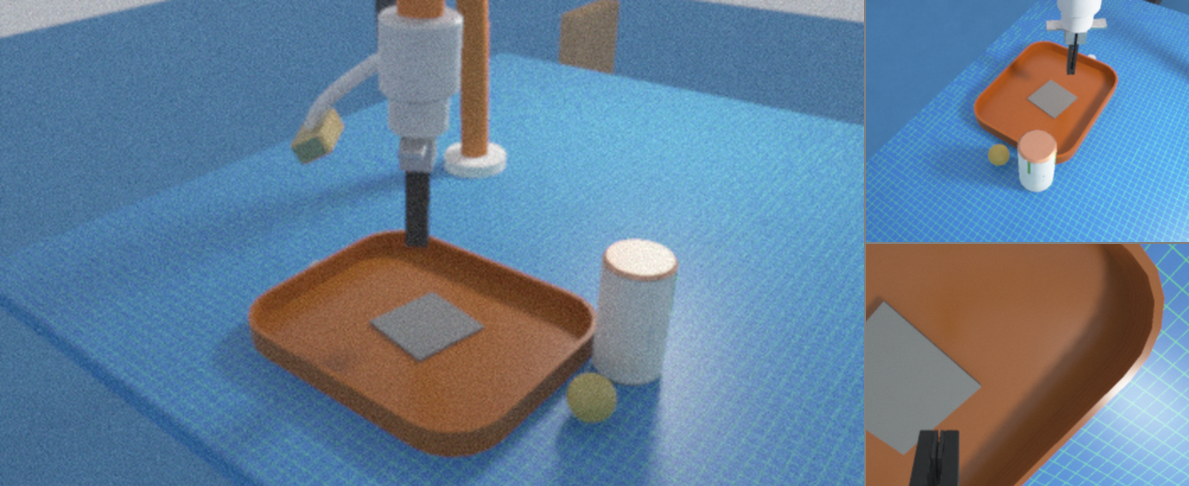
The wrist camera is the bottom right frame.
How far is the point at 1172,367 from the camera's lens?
23.3 cm

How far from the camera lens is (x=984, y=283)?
0.17 meters

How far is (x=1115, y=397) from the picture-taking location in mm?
235

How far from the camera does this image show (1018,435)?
8.98 inches

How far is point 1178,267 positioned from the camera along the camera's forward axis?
0.658ft

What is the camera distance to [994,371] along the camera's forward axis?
199mm
